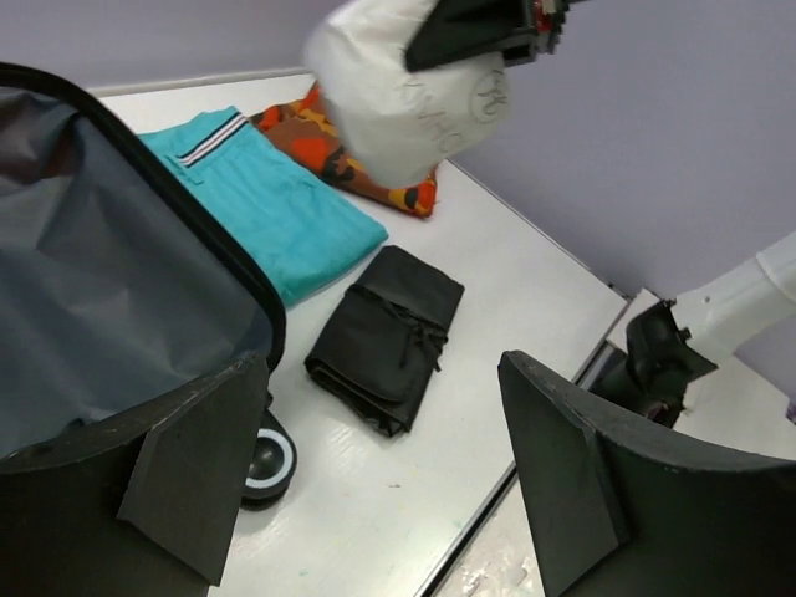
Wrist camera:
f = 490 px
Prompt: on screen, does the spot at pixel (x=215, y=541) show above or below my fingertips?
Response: Below.

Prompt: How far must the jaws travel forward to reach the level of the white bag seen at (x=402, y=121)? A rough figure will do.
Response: 8 in.

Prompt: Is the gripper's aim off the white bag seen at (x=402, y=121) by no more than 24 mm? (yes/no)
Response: No.

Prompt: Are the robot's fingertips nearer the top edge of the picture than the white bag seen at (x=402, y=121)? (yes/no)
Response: No.

